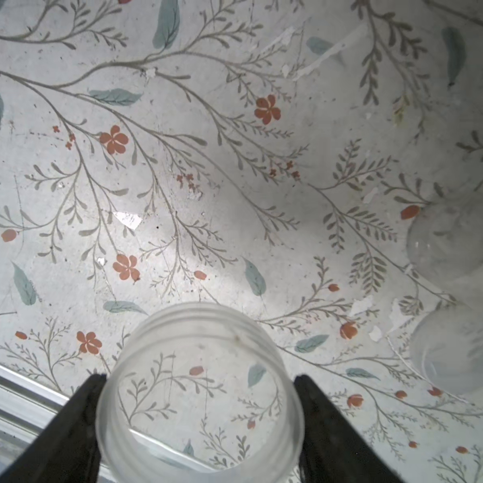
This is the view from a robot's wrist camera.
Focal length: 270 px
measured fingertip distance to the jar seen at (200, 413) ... 13.4 centimetres
